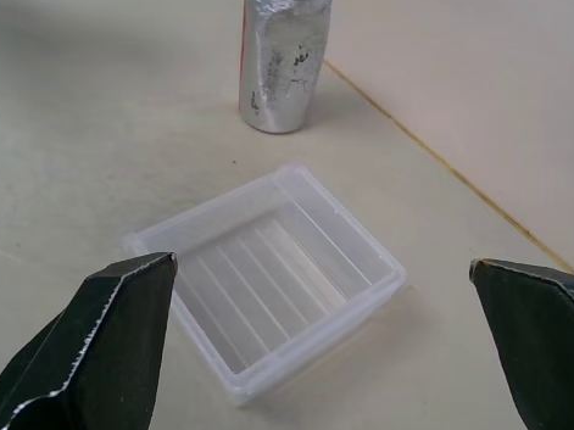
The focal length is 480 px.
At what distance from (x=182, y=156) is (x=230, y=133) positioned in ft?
0.130

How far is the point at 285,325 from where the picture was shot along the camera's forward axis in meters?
0.238

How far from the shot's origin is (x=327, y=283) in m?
0.259

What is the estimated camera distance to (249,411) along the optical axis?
0.691ft

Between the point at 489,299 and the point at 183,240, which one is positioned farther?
the point at 183,240

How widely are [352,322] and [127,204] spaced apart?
0.474 feet

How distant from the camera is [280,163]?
0.317 m

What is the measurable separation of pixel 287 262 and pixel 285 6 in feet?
0.483

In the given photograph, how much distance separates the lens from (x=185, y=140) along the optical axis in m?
0.320

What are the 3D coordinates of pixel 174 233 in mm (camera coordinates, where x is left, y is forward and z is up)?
(62, 267, -10)

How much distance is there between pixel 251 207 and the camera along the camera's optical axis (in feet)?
0.926

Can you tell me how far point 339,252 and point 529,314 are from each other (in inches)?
7.49

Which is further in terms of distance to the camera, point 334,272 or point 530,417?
point 334,272

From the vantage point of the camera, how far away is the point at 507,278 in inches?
3.48

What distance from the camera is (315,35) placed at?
0.299 meters

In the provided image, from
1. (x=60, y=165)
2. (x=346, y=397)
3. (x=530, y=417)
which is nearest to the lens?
(x=530, y=417)

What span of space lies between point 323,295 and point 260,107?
14.2 cm

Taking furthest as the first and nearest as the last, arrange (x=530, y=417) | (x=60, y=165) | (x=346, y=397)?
(x=60, y=165)
(x=346, y=397)
(x=530, y=417)

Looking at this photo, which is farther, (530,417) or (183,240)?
(183,240)

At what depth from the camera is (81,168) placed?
0.292 meters

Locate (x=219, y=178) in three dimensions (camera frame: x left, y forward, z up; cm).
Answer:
(4.2, 30.2, 2.3)

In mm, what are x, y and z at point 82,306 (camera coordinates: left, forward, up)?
(30, 70, -13)

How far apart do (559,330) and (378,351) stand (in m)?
0.171
